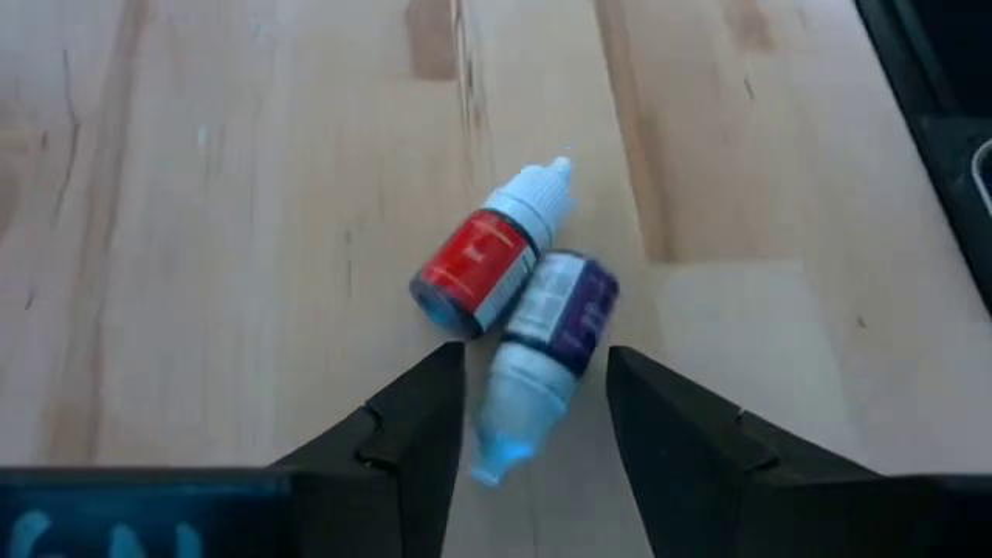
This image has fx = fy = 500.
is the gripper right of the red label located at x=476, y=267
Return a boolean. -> true
